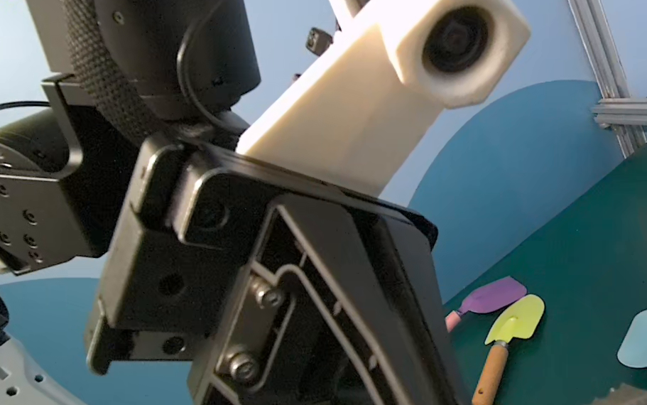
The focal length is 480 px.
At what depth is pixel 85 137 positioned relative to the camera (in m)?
0.22

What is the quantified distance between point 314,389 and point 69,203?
0.14 m

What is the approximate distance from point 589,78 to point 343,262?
81.6cm

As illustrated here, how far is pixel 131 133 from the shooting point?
20.6 centimetres

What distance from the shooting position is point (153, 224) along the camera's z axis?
135 millimetres

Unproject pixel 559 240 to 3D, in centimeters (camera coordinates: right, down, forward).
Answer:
(36.4, 5.2, 67.2)

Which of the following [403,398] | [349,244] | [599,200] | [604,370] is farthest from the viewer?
[599,200]

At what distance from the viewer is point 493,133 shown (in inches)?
29.66

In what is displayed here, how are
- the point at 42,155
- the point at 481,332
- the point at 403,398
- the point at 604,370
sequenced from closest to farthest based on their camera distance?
the point at 403,398
the point at 42,155
the point at 604,370
the point at 481,332

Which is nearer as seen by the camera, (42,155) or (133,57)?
(133,57)

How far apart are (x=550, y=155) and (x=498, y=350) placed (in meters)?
0.38

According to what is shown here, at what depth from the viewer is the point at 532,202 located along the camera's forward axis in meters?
0.76

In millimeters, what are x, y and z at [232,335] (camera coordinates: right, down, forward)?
(-22, 33, 137)

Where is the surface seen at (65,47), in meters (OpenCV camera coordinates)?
(-0.085, -0.049, 0.206)

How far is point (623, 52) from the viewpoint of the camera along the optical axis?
28.15 inches

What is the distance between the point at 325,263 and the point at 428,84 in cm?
5.0

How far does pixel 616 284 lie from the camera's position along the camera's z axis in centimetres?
51.4

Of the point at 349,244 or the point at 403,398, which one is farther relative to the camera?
the point at 349,244

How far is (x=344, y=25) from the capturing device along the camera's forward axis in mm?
143

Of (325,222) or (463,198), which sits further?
(463,198)

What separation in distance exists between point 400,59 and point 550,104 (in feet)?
2.45

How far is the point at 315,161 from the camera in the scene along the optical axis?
0.14 m
